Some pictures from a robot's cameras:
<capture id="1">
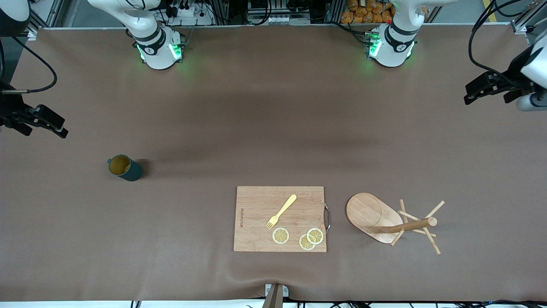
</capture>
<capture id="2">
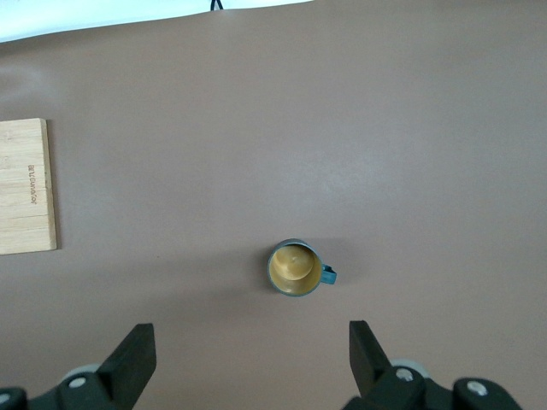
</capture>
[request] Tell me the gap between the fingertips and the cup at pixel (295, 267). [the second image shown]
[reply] Roughly 16.5 inches
